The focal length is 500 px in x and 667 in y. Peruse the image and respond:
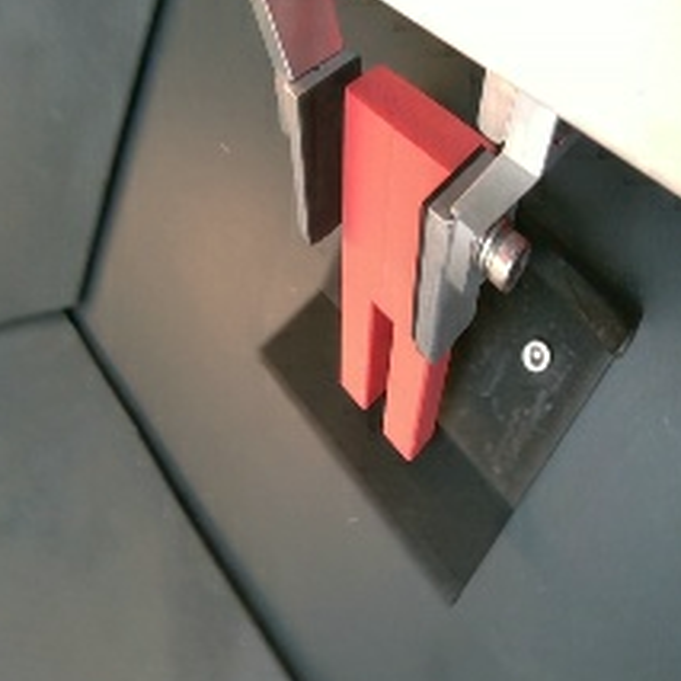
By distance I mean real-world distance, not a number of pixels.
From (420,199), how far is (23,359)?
349mm

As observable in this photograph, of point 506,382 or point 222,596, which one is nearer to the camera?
point 506,382

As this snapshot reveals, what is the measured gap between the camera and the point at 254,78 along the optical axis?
273 millimetres

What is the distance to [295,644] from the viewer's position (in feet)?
0.936

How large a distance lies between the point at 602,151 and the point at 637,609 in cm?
13.4

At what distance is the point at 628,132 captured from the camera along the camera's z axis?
0.065m

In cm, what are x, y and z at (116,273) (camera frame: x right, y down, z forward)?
(-15.5, -3.5, 35.2)

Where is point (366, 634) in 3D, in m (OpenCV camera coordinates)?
(0.014, 0.116, 0.258)

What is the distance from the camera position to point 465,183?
11.0 cm

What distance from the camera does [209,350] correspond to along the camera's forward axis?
30.7 centimetres

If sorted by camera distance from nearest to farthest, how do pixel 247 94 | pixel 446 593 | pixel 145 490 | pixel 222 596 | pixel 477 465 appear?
pixel 446 593
pixel 477 465
pixel 247 94
pixel 222 596
pixel 145 490

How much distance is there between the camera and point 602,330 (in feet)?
0.414

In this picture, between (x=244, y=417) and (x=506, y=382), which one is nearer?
(x=506, y=382)

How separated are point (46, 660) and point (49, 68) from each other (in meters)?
0.264

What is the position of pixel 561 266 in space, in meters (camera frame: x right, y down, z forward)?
(0.062, -0.016, 0.139)

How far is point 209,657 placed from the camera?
284 mm

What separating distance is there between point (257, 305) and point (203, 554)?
122 millimetres

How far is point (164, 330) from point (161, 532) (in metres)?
0.096

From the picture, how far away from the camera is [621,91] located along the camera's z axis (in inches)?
2.50

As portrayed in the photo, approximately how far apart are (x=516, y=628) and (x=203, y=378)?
0.205 metres

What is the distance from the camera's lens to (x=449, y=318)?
12.4cm

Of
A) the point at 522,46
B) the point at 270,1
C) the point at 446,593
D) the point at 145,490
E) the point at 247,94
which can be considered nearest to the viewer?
the point at 522,46

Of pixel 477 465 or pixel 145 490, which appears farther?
pixel 145 490
